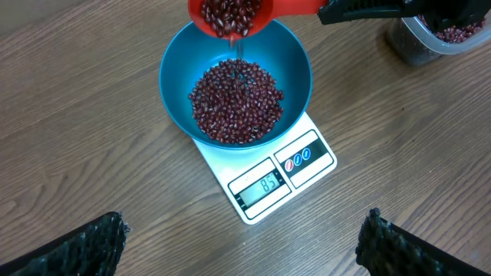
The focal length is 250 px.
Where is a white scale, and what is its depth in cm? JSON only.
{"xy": [265, 173], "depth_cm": 32.9}
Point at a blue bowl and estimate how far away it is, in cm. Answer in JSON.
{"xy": [273, 48], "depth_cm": 31.9}
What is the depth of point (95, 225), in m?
0.078
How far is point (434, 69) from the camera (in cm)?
40.4
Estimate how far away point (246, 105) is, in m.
0.317
